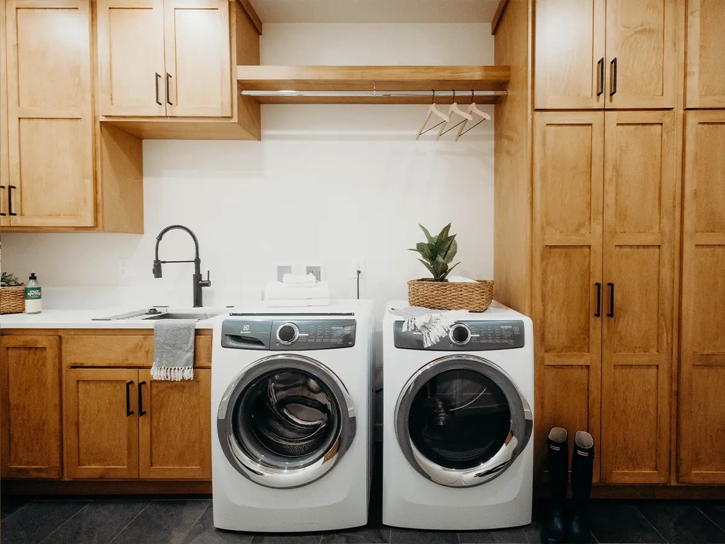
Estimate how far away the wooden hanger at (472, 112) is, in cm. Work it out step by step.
Edge pixels: (474, 90), (457, 141)
Real size ≈ 28.6 cm
Apparent size = √((474 - 457)² + (141 - 90)²) = 54 px
Focal length ≈ 420 px
Distance = focal length × real size / apparent size = 420 × 28.6 / 54 = 222.4 cm
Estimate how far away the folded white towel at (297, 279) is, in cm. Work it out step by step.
Edge pixels: (282, 280), (316, 279)
Real size ≈ 17.7 cm
Apparent size = √((316 - 282)² + (280 - 279)²) = 34 px
Distance = focal length × real size / apparent size = 420 × 17.7 / 34 = 218.6 cm
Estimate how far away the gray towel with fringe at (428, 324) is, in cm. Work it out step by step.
Edge pixels: (389, 309), (467, 314)
Real size ≈ 33.8 cm
Apparent size = √((467 - 389)² + (314 - 309)²) = 78 px
Distance = focal length × real size / apparent size = 420 × 33.8 / 78 = 182.0 cm
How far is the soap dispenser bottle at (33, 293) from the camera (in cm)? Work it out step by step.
Edge pixels: (33, 272), (33, 313)
Real size ≈ 23.6 cm
Apparent size = 313 - 272 = 41 px
Distance = focal length × real size / apparent size = 420 × 23.6 / 41 = 241.8 cm
